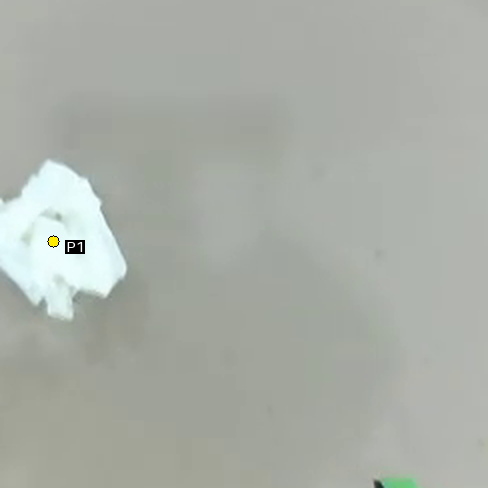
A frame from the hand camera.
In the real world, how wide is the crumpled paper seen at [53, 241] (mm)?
Probably around 39 millimetres.
